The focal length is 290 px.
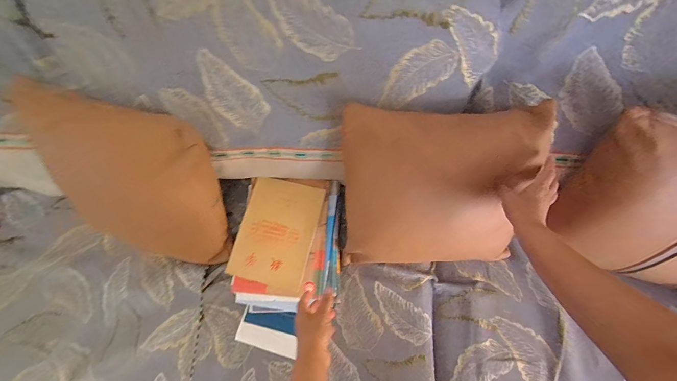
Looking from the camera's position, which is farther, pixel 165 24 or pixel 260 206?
pixel 260 206

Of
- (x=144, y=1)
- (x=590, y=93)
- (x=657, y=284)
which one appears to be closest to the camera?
(x=144, y=1)

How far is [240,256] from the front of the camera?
0.712 meters

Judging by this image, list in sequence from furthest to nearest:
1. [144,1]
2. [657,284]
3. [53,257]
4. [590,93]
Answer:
[53,257]
[657,284]
[590,93]
[144,1]

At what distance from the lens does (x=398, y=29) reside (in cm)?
50.7

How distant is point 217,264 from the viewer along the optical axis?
0.749 meters

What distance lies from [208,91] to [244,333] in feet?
1.878

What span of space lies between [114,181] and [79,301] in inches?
15.41

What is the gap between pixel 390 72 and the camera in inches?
21.88

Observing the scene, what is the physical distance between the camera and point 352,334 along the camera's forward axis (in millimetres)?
705

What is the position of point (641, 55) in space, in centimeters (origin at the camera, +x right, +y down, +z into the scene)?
(52.9, -23.6, 50.0)

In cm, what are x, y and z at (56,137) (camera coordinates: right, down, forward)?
(-55.8, -10.5, 56.7)

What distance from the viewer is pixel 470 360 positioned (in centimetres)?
68.2

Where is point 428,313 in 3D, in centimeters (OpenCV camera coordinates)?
(22.8, 31.0, 72.3)

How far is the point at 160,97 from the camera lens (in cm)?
59.7

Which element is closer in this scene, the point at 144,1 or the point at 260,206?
the point at 144,1

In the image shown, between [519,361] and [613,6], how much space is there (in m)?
0.732

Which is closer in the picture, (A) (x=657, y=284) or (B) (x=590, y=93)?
(B) (x=590, y=93)

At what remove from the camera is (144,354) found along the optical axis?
699mm

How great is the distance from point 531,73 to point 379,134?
0.347m

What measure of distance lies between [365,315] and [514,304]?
1.231ft

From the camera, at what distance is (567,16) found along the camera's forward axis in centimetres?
47.4

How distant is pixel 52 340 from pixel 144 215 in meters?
0.416
